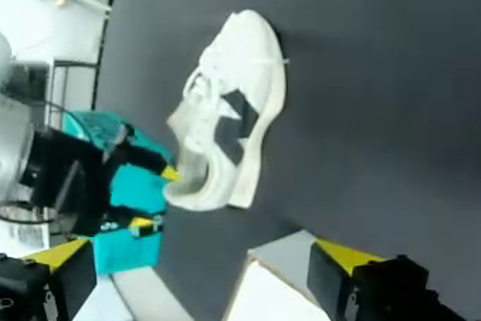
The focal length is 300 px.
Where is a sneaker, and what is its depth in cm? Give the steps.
Pixel: (233, 98)
Opposite edges: (194, 208), (258, 14)
Apparent size = √((258 − 194)² + (208 − 14)²) = 204 px
Physical size ≈ 27.8 cm
Depth = focal length × physical size ÷ apparent size = 300 × 27.8 ÷ 204 = 40.9 cm
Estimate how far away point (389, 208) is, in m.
0.27
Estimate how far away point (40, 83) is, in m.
2.52
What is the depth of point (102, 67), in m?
1.04
